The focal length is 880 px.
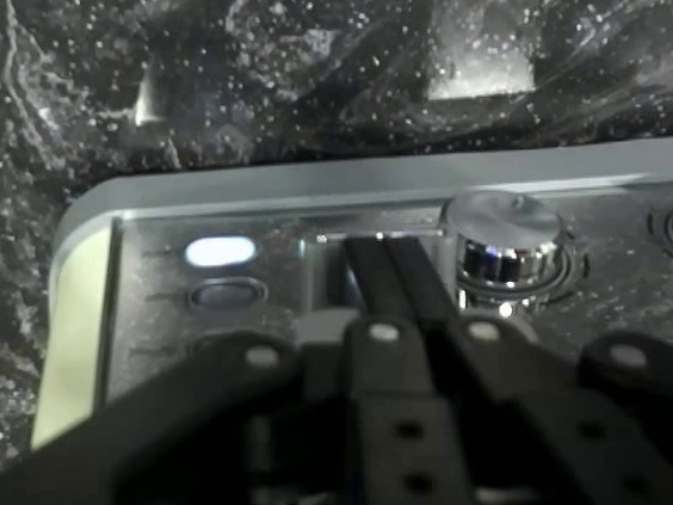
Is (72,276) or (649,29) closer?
(72,276)

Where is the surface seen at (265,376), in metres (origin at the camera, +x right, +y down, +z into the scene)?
(-0.010, 0.016, 0.117)

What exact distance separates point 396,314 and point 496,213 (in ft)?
0.27

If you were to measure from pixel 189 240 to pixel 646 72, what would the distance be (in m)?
0.14

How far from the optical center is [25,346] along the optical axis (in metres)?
0.26

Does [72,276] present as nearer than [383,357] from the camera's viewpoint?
No

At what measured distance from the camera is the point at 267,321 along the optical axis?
0.19 metres

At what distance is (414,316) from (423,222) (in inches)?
3.31

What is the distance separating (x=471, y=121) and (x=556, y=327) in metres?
0.07

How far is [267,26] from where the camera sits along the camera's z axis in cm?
22.1

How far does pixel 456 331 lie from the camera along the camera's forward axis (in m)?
0.13

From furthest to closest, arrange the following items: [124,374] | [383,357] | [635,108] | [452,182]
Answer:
[635,108], [452,182], [124,374], [383,357]

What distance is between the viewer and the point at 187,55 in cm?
21.9

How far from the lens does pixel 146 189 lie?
222 millimetres

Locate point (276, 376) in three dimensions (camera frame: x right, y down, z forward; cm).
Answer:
(-0.8, 1.7, 11.8)

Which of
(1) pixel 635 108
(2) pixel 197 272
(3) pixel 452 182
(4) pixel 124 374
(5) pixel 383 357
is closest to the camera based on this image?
(5) pixel 383 357

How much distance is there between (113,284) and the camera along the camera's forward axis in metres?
0.20

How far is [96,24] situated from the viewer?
20.9cm

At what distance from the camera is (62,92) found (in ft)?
0.71

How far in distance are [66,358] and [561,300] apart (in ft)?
0.36

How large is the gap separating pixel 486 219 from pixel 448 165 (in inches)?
1.36

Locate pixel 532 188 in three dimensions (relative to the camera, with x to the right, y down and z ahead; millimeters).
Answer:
(50, -17, 236)

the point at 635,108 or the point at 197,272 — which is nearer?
the point at 197,272
